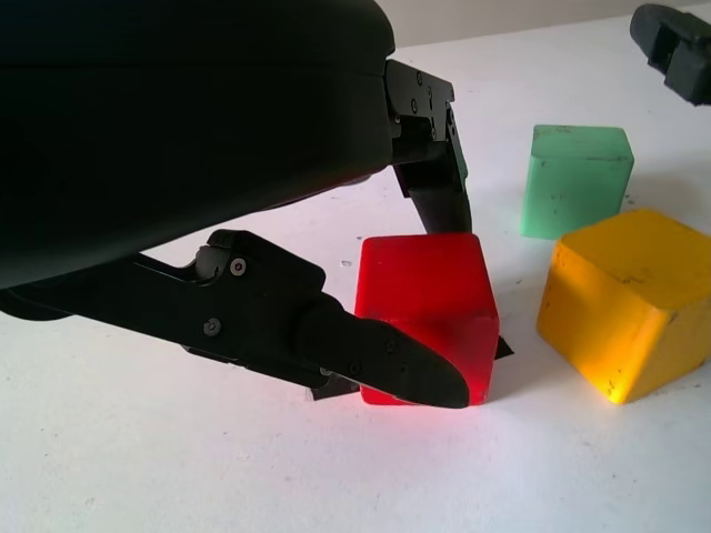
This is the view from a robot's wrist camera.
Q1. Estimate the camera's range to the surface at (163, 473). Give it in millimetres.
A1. 155

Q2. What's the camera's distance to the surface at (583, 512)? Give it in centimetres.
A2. 13.2

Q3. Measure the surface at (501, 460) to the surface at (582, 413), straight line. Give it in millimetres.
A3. 35

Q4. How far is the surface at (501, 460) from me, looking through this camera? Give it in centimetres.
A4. 14.5

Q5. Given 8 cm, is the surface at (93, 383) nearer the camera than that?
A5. no

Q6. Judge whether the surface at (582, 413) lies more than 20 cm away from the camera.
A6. no

